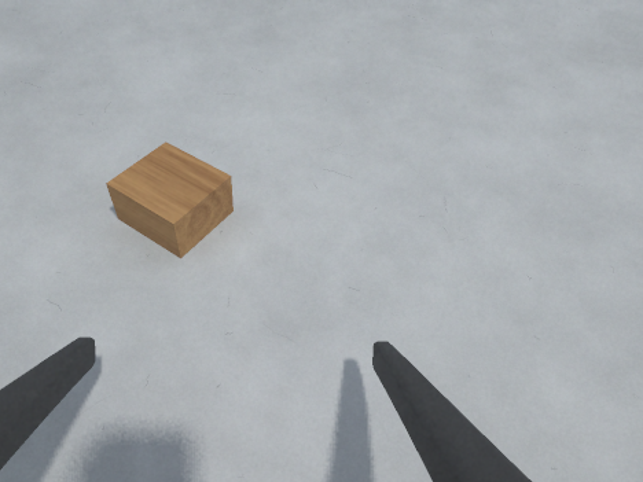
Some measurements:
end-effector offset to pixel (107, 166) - left: 2.8 inches, then up: 2.3 inches, then forward: 4.1 inches
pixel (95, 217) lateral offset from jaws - left: 2.7 inches
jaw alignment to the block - left: 1.2 inches, then up: 1.8 inches
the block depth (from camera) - 7.8 inches
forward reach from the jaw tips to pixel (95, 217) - 3.0 inches
